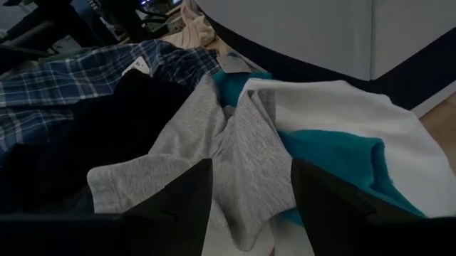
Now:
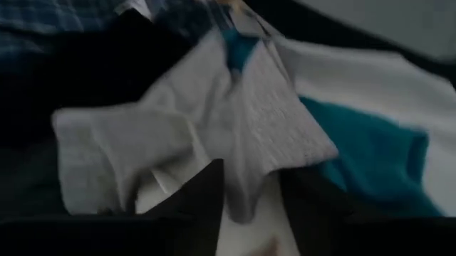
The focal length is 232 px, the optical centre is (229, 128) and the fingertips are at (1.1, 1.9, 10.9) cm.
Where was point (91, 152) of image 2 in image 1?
[117, 198]
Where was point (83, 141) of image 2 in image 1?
[110, 190]
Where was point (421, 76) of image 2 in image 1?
[363, 94]
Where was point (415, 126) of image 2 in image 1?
[371, 135]
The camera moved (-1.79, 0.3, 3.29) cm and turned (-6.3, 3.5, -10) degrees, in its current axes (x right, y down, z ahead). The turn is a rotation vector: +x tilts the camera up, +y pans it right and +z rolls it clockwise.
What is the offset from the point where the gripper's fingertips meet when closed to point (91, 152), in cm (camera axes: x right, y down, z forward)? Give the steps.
Match in image 1: (117, 198)
Lens distortion: small
Corrected for the turn = (117, 198) rotated by (6.3, -3.5, 10) degrees = (93, 151)
Parallax in x = 93 − 91 = 2 px, too small to triangulate
Estimated depth ≈ 13.4 cm
Right of the camera = (x − centre x) × depth ÷ focal length = (91 − 229) × 13.4 ÷ 232 = -8.0 cm
Down from the camera = (y − centre y) × depth ÷ focal length = (152 − 128) × 13.4 ÷ 232 = 1.4 cm
From the fingertips = (right, down, depth) − fingertips = (-8.0, 1.4, 13.4) − (1.1, 1.9, 10.9) = (-9.1, -0.5, 2.5) cm
Between the fingers? no
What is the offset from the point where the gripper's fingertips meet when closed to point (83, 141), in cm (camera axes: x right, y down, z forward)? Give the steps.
Match in image 1: (110, 190)
Lens distortion: small
Corrected for the turn = (110, 190) rotated by (6.3, -3.5, 10) degrees = (87, 142)
Parallax in x = 87 − 83 = 4 px, too small to triangulate
Estimated depth ≈ 13.4 cm
Right of the camera ≈ -8.6 cm
Down from the camera ≈ 0.7 cm
From the fingertips = (right, down, depth) − fingertips = (-8.6, 0.7, 13.4) − (1.1, 1.9, 10.9) = (-9.7, -1.2, 2.5) cm
Between the fingers? no
